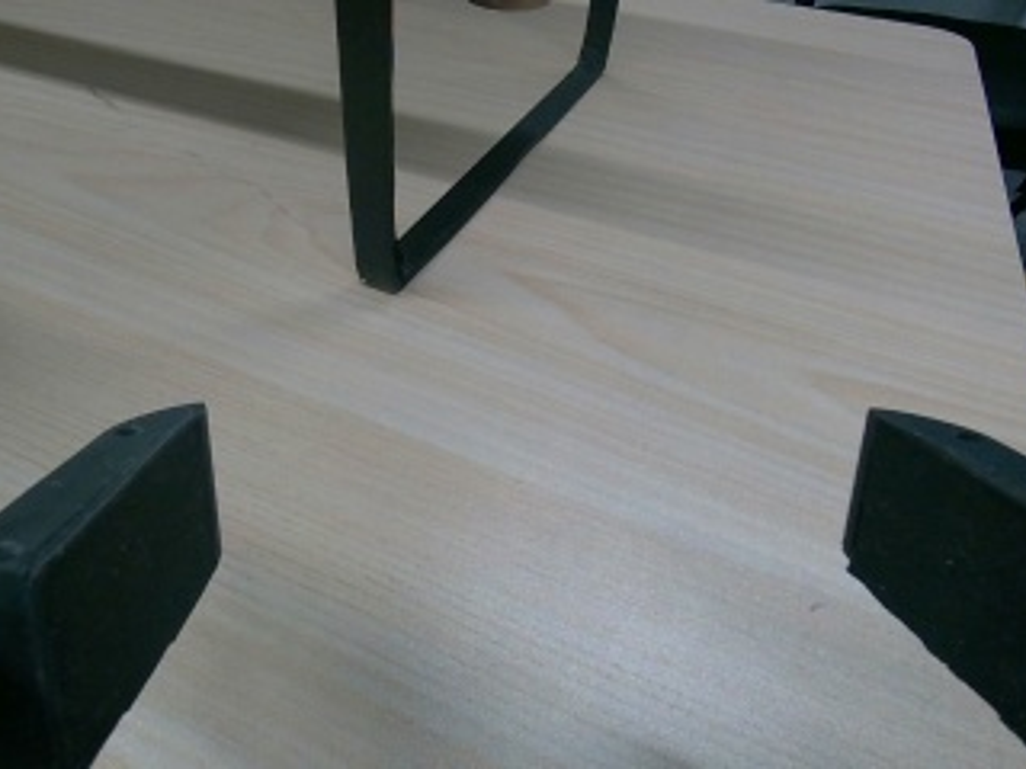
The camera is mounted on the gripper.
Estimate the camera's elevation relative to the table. The camera is at 0.082 meters.
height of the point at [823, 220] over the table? It's 0.000 meters up.
